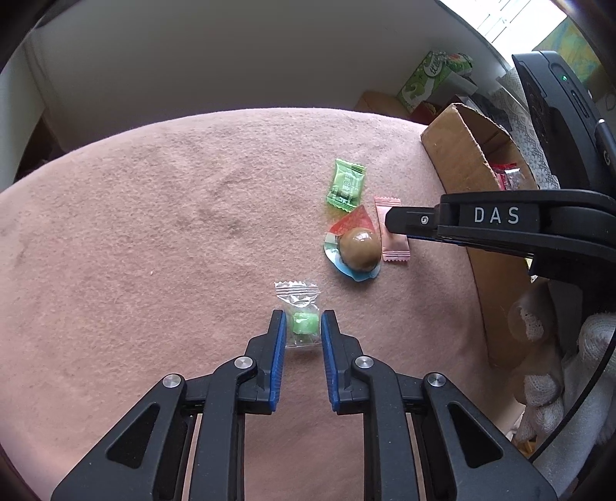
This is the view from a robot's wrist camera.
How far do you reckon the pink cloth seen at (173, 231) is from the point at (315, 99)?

72.3 cm.

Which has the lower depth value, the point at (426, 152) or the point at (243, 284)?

The point at (243, 284).

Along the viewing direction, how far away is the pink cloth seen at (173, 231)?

12.3 cm.

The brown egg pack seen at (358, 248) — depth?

13.6 cm.

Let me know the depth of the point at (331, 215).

15.4 cm.

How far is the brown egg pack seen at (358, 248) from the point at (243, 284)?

6.9 cm.

